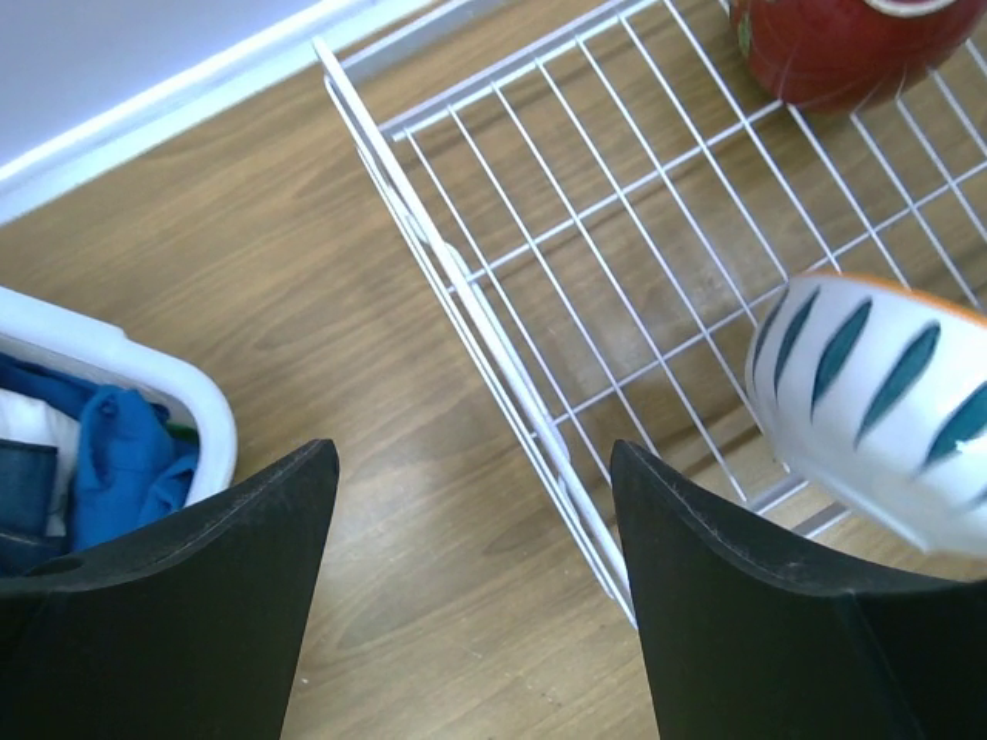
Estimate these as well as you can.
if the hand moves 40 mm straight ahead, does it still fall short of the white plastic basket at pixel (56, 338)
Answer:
Yes
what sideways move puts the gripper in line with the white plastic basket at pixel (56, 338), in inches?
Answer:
6.8 in to the left
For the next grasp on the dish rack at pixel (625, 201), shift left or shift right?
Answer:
Right
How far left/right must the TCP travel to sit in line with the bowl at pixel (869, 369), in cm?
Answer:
10.6 cm to the right
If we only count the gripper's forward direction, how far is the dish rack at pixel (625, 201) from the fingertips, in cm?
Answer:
Roughly 22.9 cm
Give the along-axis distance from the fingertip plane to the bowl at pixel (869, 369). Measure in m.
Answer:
Roughly 0.023 m
